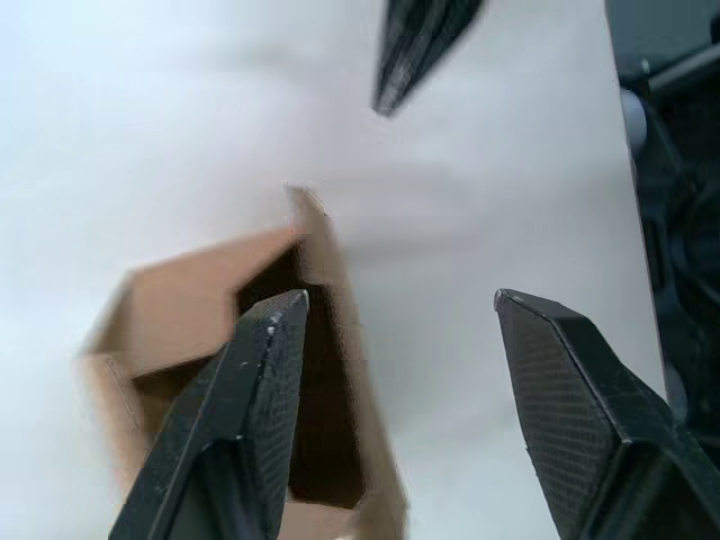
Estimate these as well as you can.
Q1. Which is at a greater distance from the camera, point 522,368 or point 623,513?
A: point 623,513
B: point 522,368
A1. B

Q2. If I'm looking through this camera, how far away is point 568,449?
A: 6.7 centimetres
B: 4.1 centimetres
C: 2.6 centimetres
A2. A

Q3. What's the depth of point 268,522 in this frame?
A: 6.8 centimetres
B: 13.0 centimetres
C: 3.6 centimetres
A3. A

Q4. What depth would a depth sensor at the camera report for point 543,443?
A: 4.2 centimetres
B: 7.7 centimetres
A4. B

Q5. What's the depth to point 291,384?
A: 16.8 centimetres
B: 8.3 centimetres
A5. B

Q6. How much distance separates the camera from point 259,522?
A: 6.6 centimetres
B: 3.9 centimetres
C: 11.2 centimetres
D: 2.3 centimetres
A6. A

